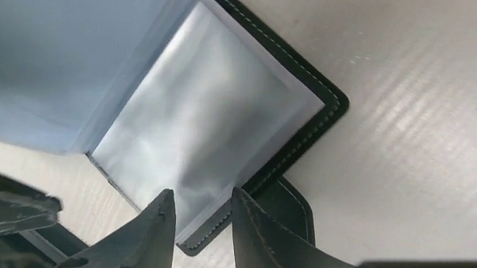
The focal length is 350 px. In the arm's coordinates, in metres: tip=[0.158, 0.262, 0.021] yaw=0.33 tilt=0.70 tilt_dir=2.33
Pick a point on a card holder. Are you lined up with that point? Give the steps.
Card holder: pixel (103, 48)
Spot straight below the gripper: (211, 187)
Gap right in the image ≈ -0.037 m
Gap up in the image ≈ 0.061 m
Image right, in the arm's axes = (cos(yaw), sin(yaw)) = (cos(0.33), sin(0.33)) = (0.946, 0.324)
Image up, in the arm's axes = (-sin(yaw), cos(yaw)) = (-0.324, 0.946)
Move = gap right × image right + gap up × image up = -0.037 × (0.946, 0.324) + 0.061 × (-0.324, 0.946) = (-0.055, 0.046) m
New position = tip + move = (0.158, 0.262) + (-0.055, 0.046) = (0.103, 0.308) m
Length of the move = √((-0.055)² + 0.046²) = 0.072 m
Lined up (within 0.02 m)? 0.072 ≥ 0.02, so no
